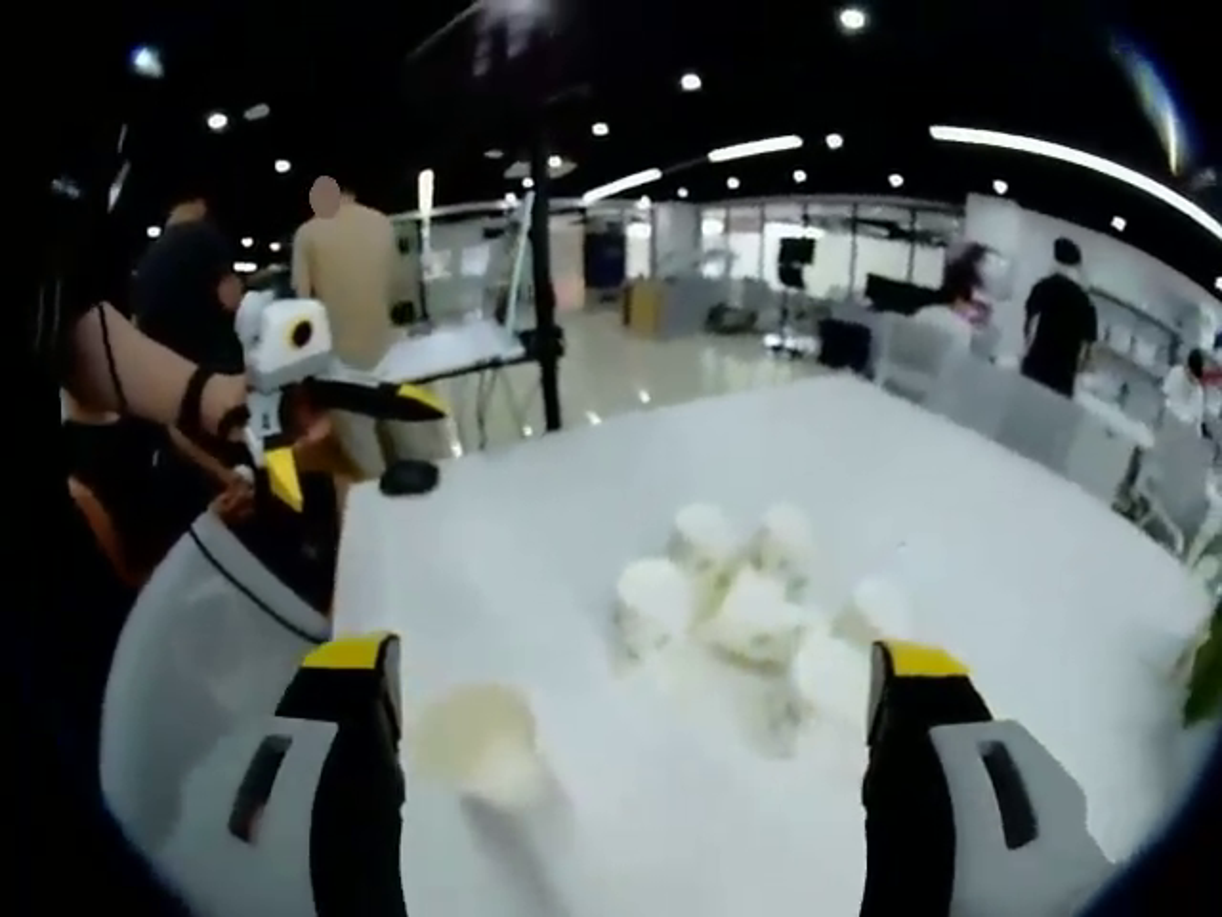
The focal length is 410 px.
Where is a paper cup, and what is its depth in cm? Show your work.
Pixel: (655, 600)
Edge pixels: (616, 621), (689, 584)
Size in the image = √((689 - 616)² + (621 - 584)²) = 82 px
True size ≈ 5.4 cm
Depth = focal length × true size / size in the image = 410 × 5.4 / 82 = 27.0 cm
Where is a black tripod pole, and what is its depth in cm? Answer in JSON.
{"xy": [541, 214], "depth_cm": 59.5}
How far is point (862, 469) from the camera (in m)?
0.563
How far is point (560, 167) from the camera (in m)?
4.141
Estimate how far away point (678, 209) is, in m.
4.670
